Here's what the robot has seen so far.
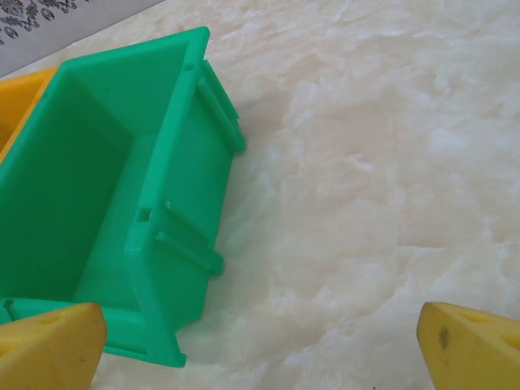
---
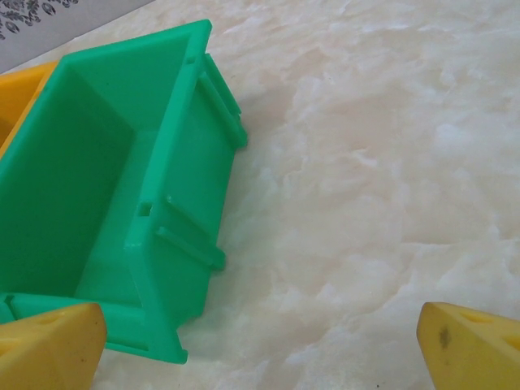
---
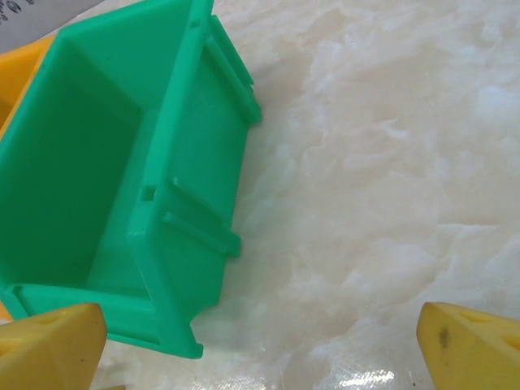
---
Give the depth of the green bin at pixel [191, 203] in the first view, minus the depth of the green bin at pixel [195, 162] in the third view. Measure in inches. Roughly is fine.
1 in
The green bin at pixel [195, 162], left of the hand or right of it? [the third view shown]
left
